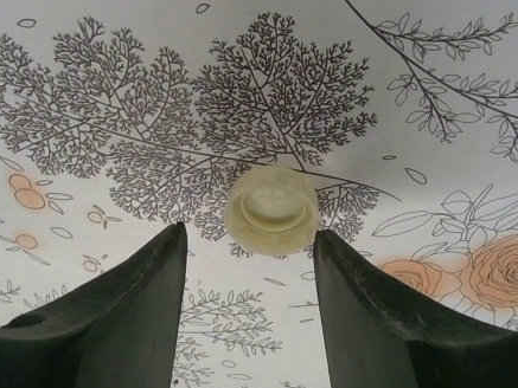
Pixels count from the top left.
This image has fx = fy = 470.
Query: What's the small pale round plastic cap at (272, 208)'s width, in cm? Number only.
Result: 3.0
